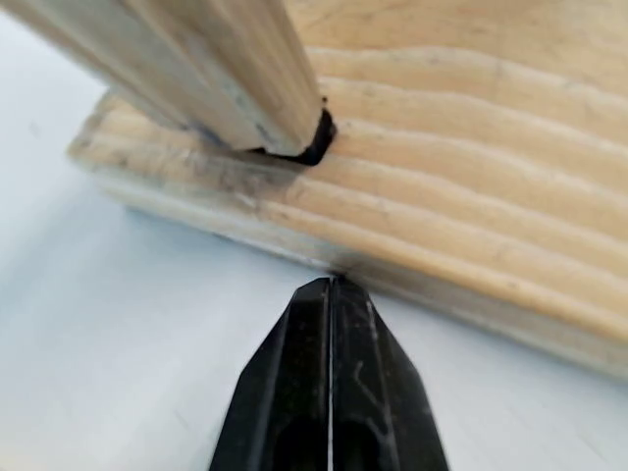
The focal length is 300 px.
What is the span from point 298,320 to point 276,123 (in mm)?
44

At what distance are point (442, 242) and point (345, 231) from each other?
0.080ft

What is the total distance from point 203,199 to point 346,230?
0.043 meters

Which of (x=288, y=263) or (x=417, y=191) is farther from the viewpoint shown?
(x=288, y=263)

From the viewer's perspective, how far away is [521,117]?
8.0 cm

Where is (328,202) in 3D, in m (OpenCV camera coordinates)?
(0.001, -0.014, 0.076)

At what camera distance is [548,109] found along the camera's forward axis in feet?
0.264

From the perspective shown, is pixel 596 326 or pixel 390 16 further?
pixel 390 16

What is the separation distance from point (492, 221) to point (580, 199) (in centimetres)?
2.0

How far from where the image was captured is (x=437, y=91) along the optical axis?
0.082 meters

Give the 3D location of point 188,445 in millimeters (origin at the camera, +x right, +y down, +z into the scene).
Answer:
(-40, 56, 89)

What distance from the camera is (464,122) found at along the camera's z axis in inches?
3.17

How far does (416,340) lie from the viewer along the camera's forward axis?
0.265 ft

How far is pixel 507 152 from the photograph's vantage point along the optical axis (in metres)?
0.078

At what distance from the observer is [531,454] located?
74mm

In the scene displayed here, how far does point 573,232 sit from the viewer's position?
6.9 centimetres

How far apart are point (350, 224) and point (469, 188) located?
0.104 ft

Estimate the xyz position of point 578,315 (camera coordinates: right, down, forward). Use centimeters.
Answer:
(5.3, 1.2, 6.1)

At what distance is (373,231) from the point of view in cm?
7.8

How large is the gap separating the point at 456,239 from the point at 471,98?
41mm
